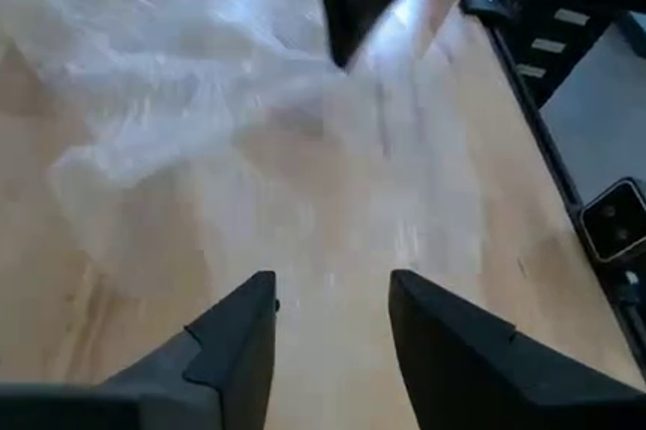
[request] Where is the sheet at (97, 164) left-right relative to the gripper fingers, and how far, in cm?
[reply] left: 11.9cm
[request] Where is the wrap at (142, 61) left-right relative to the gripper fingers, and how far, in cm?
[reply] left: 11.2cm
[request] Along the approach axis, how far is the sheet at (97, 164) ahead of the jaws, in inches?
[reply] 7.2in
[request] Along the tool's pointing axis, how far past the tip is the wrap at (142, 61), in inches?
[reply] 10.7in
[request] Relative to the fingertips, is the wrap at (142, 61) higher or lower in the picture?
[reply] higher
